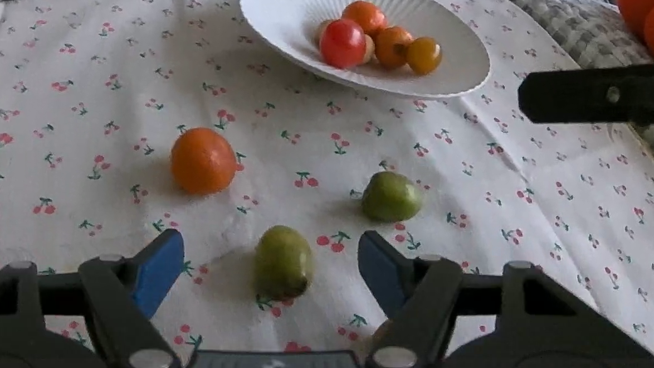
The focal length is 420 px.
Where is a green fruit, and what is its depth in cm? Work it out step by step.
Location: (282, 259)
Opposite edges: (284, 226), (284, 299)
Size in pixels = 299 - 226 = 73 px
Physical size ≈ 3.4 cm
Distance from the camera = focal length * physical size / size in pixels = 420 * 3.4 / 73 = 19.6 cm
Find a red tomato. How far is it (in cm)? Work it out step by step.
Location: (341, 46)
Opposite edges: (337, 19), (347, 67)
Size in pixels = sqrt((347 - 337)^2 + (67 - 19)^2) = 49 px
Physical size ≈ 3.6 cm
Distance from the camera = focal length * physical size / size in pixels = 420 * 3.6 / 49 = 30.9 cm
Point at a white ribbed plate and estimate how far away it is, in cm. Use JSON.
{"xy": [285, 3], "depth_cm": 35.7}
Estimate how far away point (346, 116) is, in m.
0.290
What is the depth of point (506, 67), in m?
0.377
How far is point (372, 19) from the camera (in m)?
0.333
